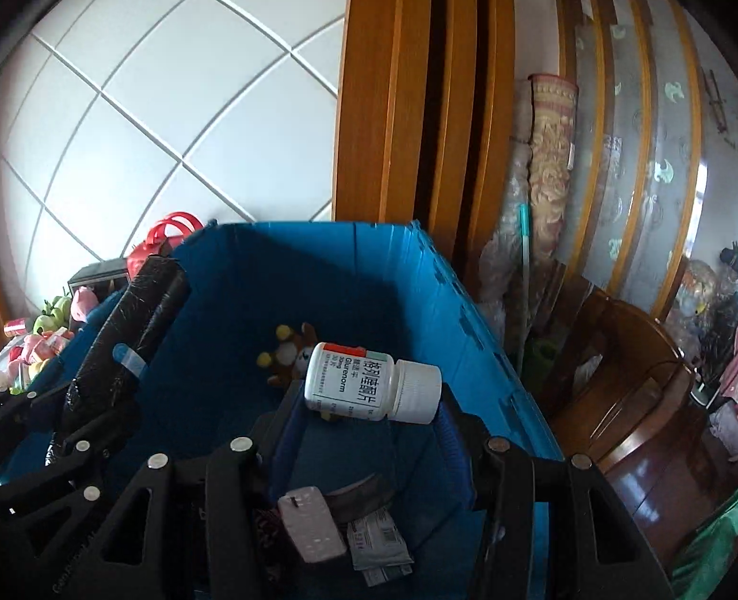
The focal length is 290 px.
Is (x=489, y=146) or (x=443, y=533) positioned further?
(x=489, y=146)

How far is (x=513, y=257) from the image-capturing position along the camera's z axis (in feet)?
2.918

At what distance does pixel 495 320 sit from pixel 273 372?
2.625ft

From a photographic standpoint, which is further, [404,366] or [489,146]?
[489,146]

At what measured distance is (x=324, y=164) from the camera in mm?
763

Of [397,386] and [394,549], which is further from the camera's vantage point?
[394,549]

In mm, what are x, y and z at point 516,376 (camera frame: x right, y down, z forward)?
(105, 53, 185)

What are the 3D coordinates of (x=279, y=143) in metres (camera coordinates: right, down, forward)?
(-0.243, -0.432, 0.698)

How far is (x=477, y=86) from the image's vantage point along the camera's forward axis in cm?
64.5

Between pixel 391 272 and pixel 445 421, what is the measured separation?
493 millimetres

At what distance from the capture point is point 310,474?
0.392m

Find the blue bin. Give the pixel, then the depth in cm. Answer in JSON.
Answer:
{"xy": [320, 287], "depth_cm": 58.2}

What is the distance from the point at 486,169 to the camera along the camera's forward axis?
73.9 centimetres

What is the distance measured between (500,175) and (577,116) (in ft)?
2.022

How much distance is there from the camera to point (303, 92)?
0.640m

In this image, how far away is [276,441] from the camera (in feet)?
0.251

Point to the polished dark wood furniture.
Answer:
[653, 420]

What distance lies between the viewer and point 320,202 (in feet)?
2.674

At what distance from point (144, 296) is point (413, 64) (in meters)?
0.747
